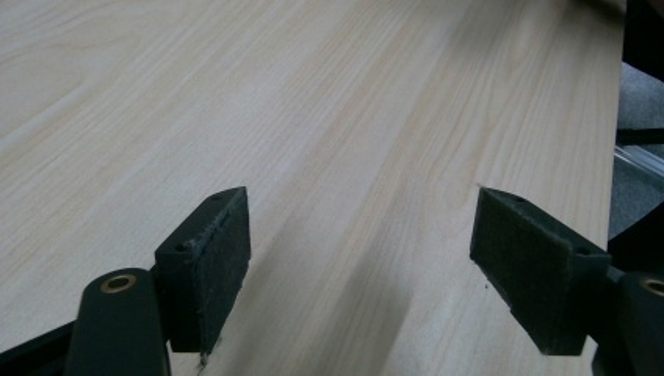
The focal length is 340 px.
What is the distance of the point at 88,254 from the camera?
0.363 ft

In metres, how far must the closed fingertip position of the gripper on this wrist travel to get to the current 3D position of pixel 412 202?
0.039

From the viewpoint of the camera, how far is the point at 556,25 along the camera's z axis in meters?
0.233

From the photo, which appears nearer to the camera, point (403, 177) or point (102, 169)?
point (102, 169)

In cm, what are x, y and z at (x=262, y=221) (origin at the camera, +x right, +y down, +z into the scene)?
(-2.6, 1.3, 12.8)

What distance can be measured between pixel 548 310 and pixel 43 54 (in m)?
0.202

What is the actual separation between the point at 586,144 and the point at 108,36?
0.807ft

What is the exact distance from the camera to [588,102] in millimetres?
200

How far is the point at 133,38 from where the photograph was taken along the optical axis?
15.7 cm

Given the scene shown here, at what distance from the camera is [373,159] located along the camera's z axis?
15.1 cm

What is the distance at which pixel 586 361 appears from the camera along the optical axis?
108 millimetres

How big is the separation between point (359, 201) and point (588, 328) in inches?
3.33

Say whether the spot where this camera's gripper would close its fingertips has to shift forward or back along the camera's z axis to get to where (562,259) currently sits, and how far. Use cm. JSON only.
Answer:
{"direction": "back", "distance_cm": 4.6}

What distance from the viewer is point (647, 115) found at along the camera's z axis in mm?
1241

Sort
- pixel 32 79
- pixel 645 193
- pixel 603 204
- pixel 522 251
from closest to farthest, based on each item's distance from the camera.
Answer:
pixel 522 251, pixel 32 79, pixel 603 204, pixel 645 193

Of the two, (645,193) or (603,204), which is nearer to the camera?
(603,204)

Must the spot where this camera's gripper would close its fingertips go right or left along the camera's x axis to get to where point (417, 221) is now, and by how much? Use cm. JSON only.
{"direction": "right", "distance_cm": 2.5}

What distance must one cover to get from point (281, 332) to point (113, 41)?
14.8 cm

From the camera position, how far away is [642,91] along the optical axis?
4.281 ft

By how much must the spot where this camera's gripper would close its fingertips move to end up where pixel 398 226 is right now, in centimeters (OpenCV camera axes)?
(1.7, 0.8, 2.4)

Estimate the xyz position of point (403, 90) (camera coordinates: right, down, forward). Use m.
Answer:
(0.037, -0.051, 0.175)

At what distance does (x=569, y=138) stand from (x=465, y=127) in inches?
2.43

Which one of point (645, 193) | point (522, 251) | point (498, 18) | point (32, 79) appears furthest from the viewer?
point (645, 193)

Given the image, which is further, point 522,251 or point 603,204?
point 603,204

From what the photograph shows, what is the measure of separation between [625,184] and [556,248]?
133.4 cm

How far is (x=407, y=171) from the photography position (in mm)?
151

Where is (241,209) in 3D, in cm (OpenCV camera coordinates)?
(-2.4, 0.6, 9.2)
